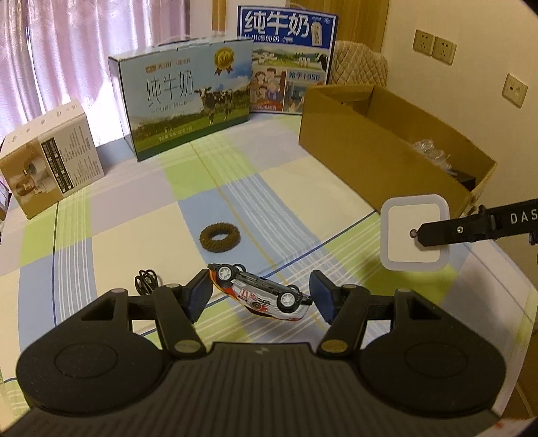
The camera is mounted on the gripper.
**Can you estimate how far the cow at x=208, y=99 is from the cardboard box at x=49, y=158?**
12.6 in

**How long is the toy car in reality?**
2.3 in

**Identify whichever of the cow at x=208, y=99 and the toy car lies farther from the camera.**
the cow

